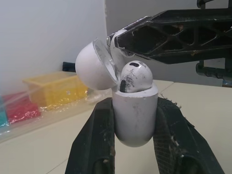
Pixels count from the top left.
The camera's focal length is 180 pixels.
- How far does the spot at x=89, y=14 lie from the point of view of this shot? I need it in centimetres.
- 84.4 cm.
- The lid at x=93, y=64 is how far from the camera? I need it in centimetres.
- 7.3 cm.
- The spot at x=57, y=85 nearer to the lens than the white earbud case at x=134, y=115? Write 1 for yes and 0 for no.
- 0
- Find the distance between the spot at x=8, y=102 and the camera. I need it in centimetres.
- 47.0 cm.
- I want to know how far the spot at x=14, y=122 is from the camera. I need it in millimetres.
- 414 mm.
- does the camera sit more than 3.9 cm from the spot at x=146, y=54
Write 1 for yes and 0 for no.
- 1
